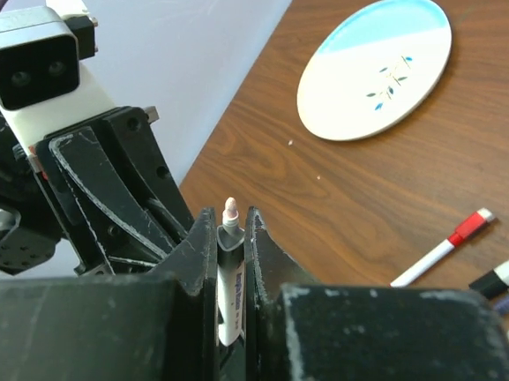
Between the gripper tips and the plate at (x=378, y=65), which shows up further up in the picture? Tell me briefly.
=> In the picture, the plate at (x=378, y=65) appears further up.
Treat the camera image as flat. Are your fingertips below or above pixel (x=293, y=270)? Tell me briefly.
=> The fingertips appear above pixel (x=293, y=270) in the camera image.
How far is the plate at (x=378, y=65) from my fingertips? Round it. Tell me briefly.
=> The Euclidean distance from the gripper fingertips to the plate at (x=378, y=65) is 38 cm.
